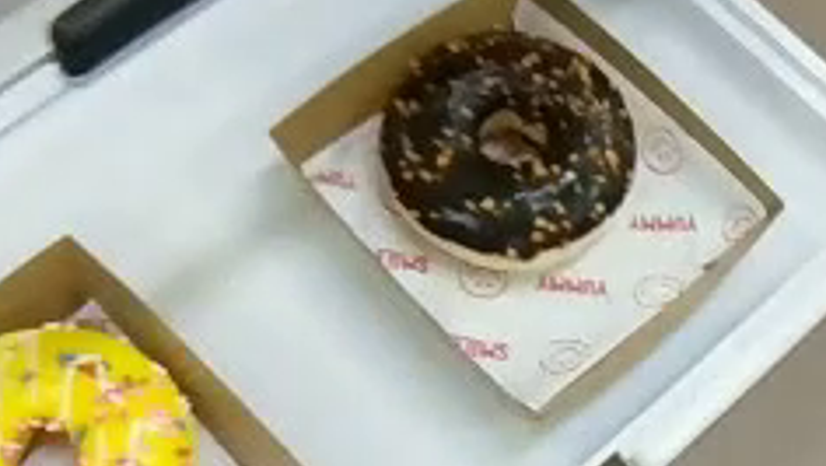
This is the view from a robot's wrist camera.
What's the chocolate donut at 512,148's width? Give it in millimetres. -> The width of the chocolate donut at 512,148 is 90 mm.
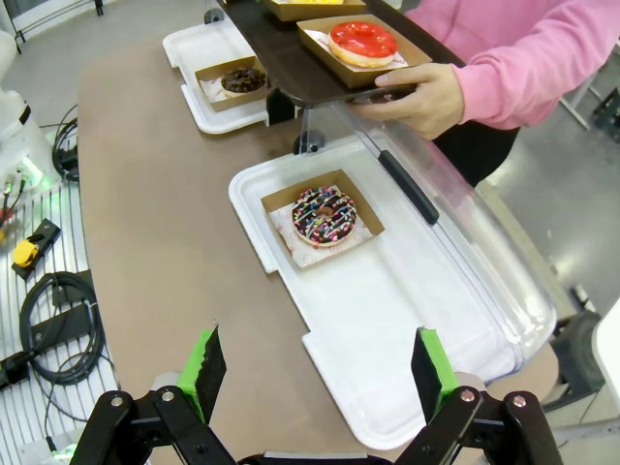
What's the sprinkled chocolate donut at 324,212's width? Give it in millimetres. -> The width of the sprinkled chocolate donut at 324,212 is 91 mm.
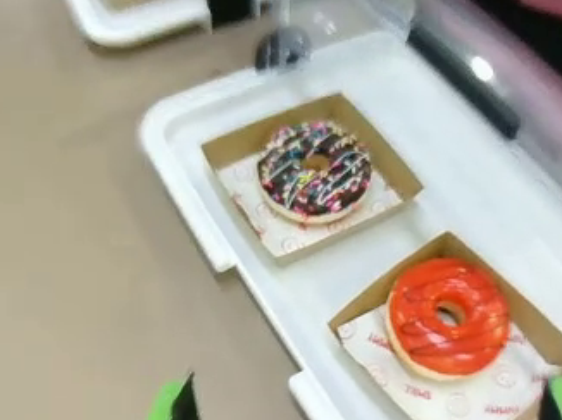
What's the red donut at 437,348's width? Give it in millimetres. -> The width of the red donut at 437,348 is 88 mm.
